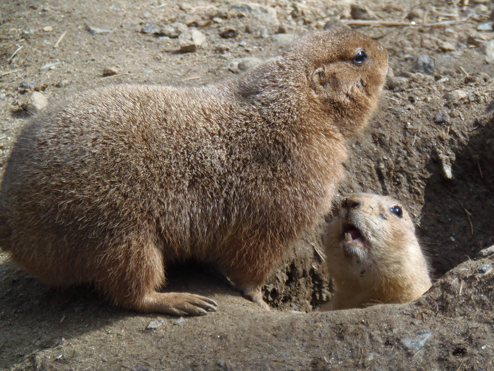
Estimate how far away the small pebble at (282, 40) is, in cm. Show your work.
Endpoints: (271, 37), (297, 37)
Physical size ≈ 2.3 cm
Apparent size = 297 - 271 = 26 px
Focal length ≈ 4610 px
Depth = focal length × physical size / apparent size = 4610 × 2.3 / 26 = 407.8 cm
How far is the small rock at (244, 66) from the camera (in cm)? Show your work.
Endpoints: (228, 69), (259, 59)
Physical size ≈ 2.8 cm
Apparent size = √((259 - 228)² + (69 - 59)²) = 33 px
Depth = focal length × physical size / apparent size = 4610 × 2.8 / 33 = 391.2 cm
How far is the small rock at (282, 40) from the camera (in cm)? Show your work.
Endpoints: (271, 37), (297, 37)
Physical size ≈ 2.3 cm
Apparent size = 297 - 271 = 26 px
Depth = focal length × physical size / apparent size = 4610 × 2.3 / 26 = 407.8 cm
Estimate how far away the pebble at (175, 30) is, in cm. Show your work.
Endpoints: (160, 35), (186, 25)
Physical size ≈ 2.4 cm
Apparent size = √((186 - 160)² + (35 - 25)²) = 28 px
Depth = focal length × physical size / apparent size = 4610 × 2.4 / 28 = 395.1 cm
